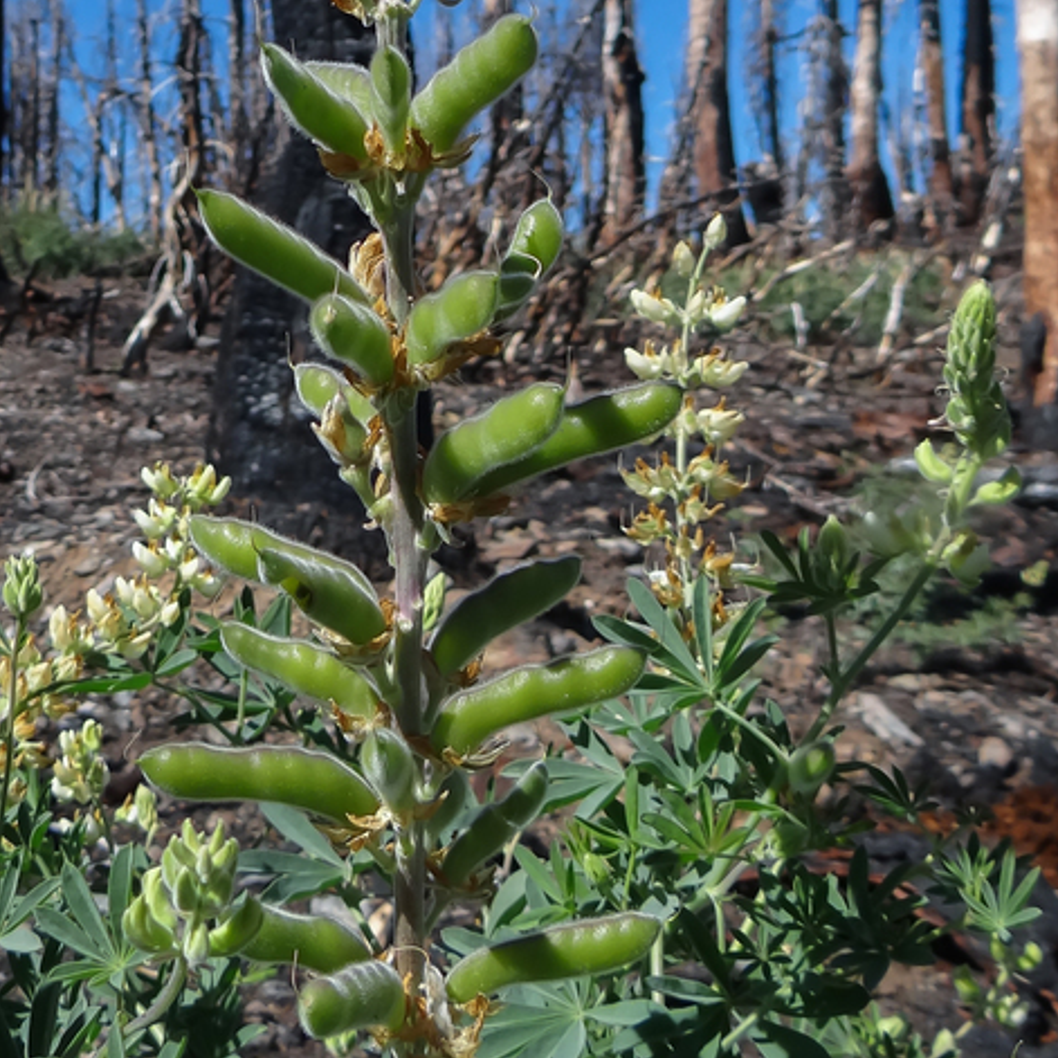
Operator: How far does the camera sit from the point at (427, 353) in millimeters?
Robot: 270
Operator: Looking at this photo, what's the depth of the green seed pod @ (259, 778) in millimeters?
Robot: 272
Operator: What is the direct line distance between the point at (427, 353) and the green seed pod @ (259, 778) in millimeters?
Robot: 78
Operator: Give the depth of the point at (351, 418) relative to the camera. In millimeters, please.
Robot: 274
